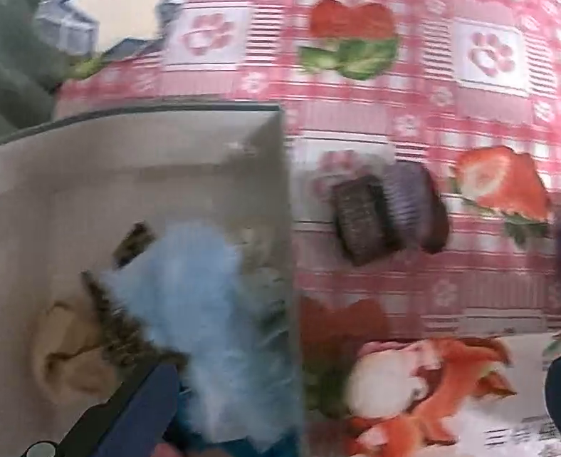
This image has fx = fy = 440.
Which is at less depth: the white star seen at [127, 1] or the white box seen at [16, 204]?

The white box.

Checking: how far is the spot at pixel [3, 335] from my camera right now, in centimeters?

Approx. 25.0 cm.

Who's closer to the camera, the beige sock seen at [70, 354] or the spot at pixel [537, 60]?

The beige sock seen at [70, 354].

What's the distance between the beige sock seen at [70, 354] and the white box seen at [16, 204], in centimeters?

Approx. 11.3 cm.

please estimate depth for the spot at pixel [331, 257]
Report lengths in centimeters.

Approx. 30.5 cm.

